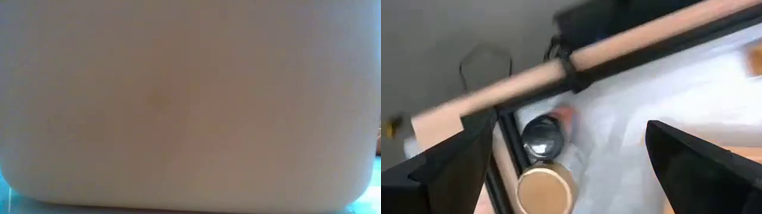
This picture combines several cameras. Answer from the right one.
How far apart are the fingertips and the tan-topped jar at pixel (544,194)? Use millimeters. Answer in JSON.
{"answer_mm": 169}
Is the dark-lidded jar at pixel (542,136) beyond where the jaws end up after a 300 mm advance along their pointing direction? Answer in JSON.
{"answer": false}
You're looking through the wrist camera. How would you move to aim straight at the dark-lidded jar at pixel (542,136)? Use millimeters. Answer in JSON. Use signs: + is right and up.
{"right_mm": -17, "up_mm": -75}
